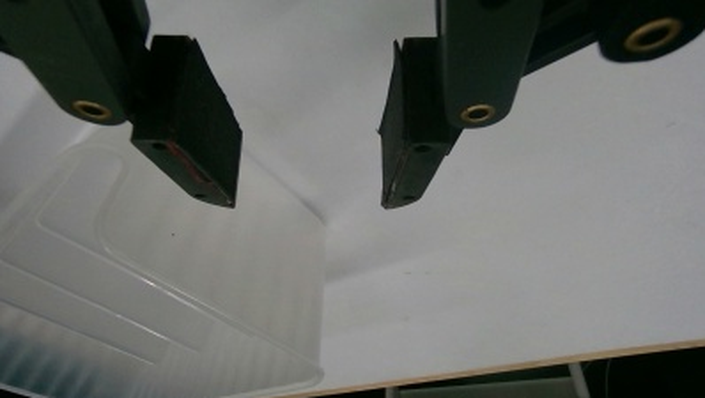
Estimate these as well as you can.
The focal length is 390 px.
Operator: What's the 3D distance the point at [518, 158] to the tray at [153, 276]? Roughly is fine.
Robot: 17 centimeters
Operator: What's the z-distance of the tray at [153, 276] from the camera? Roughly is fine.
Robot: 13 centimeters
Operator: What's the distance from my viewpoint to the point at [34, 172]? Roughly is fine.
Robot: 23 centimeters
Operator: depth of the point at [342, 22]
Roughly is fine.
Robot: 15 centimeters
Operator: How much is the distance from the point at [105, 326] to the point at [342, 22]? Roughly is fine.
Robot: 24 centimeters
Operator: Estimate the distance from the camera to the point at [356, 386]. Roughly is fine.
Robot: 46 centimeters
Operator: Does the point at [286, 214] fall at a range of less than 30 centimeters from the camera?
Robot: yes
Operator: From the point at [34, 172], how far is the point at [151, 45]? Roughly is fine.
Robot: 22 centimeters
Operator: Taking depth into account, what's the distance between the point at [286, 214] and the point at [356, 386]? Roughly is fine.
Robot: 34 centimeters
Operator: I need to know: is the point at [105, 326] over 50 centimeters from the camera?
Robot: no
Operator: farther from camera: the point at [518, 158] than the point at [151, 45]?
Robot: yes
